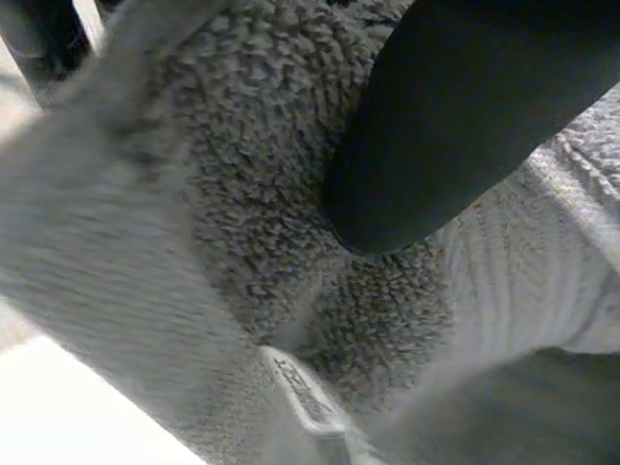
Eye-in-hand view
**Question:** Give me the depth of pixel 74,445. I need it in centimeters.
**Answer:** Approx. 47.6 cm.

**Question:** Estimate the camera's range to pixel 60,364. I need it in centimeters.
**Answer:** Approx. 61.6 cm.

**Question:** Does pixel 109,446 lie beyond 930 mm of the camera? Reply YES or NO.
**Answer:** NO.

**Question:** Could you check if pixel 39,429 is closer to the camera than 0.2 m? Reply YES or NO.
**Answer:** NO.

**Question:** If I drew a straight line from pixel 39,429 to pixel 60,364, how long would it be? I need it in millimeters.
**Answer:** Approx. 110 mm.

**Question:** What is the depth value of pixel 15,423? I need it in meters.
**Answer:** Approx. 0.536 m.

